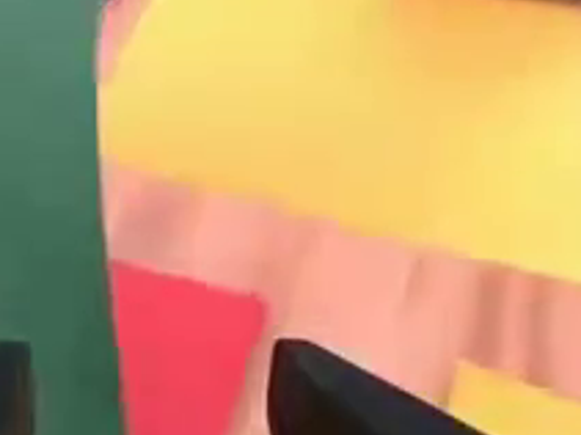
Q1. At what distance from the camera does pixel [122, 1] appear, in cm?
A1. Roughly 55.3 cm from the viewpoint.

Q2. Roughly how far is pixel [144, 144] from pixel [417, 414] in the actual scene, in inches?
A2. Roughly 15.5 in in a straight line.

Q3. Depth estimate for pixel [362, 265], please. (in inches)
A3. Its depth is about 16.9 in.

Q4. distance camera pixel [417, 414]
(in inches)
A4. I'd say 3.4 in.

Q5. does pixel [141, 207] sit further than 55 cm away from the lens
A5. No

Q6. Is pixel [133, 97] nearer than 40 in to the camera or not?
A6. Yes

